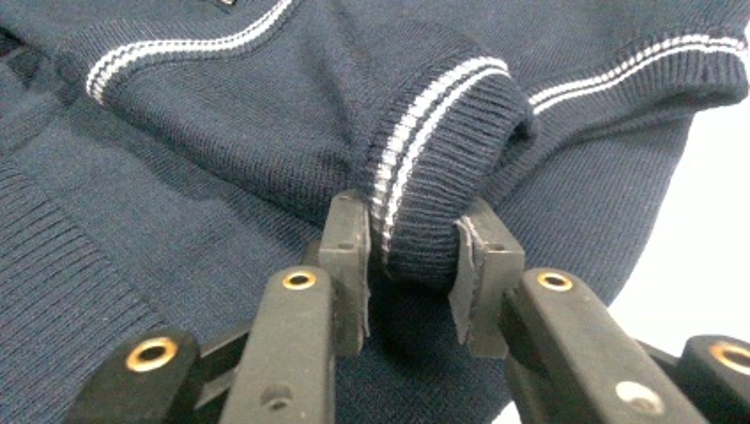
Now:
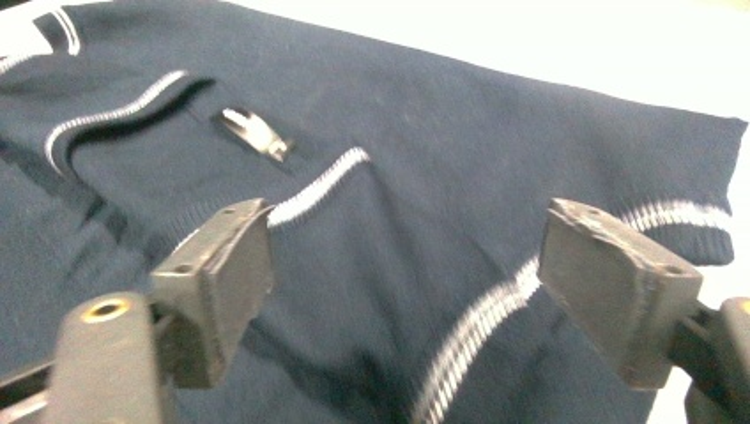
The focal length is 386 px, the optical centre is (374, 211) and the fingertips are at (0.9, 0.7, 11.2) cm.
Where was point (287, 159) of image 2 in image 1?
[236, 2]
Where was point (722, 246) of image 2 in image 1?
[736, 73]
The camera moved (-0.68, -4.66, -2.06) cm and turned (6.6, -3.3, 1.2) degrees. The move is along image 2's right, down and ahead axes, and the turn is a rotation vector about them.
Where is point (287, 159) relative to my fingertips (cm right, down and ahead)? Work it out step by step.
In image 1: (236, 2)
Lens distortion: small
With the camera's turn undone = (236, 2) rotated by (-6.6, 3.3, -1.2) degrees = (263, 62)
Disparity in y = 62 - 159 = -97 px
Pixels from centre = 62 - 211 = -149 px
Depth = (focal length × move down - pixels from centre × move ahead) / disparity = (386 × (-4.66) - (-149) × (-2.06)) / (-97) = (-1798.76 - 306.94) / (-97) = -2105.7 / (-97) = 21.7 cm
Right of the camera = (x - centre x) × depth / focal length = (287 - 374) × 21.7 / 386 = -4.9 cm
Down from the camera = (y - centre y) × depth / focal length = (159 - 211) × 21.7 / 386 = -2.9 cm
Offset = (right, down, depth) - fingertips = (-4.9, -2.9, 21.7) - (0.9, 0.7, 11.2) = (-5.8, -3.6, 10.5) cm
If I closed now, would that point be between the fingertips? no
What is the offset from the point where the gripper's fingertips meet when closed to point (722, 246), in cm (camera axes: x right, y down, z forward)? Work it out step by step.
In image 1: (736, 73)
Lens distortion: small
With the camera's turn undone = (736, 73) rotated by (-6.6, 3.3, -1.2) degrees = (763, 107)
Disparity in y = 107 - 246 = -139 px
Pixels from centre = 107 - 211 = -104 px
Depth = (focal length × move down - pixels from centre × move ahead) / disparity = (386 × (-4.66) - (-104) × (-2.06)) / (-139) = (-1798.76 - 214.24) / (-139) = -2013 / (-139) = 14.5 cm
Right of the camera = (x - centre x) × depth / focal length = (722 - 374) × 14.5 / 386 = 13.1 cm
Down from the camera = (y - centre y) × depth / focal length = (246 - 211) × 14.5 / 386 = 1.3 cm
Offset = (right, down, depth) - fingertips = (13.1, 1.3, 14.5) - (0.9, 0.7, 11.2) = (12.2, 0.6, 3.3) cm
If I closed now, would that point be between the fingertips? no
